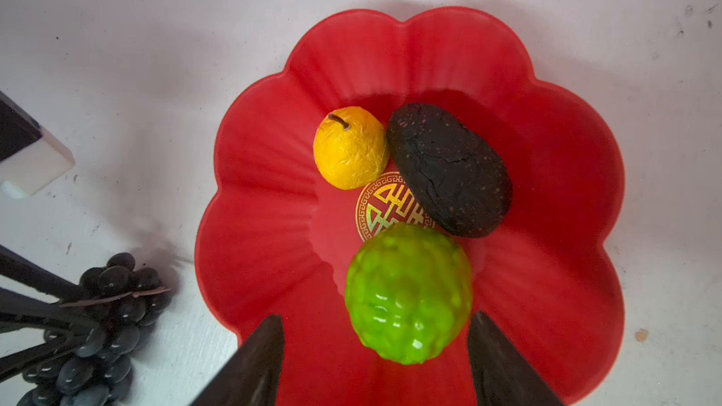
How does the bumpy lime-green fruit located at [408, 283] compare with the red scalloped fruit bowl located at [278, 237] in distance from the camera? Answer closer or farther.
Answer:
closer
Direction check: does moving the red scalloped fruit bowl located at [278, 237] to the bumpy lime-green fruit located at [408, 283] mean going left or right in the image?
Answer:
right
Would you say the dark avocado is wider than 2 cm? Answer yes or no.
Answer:
yes
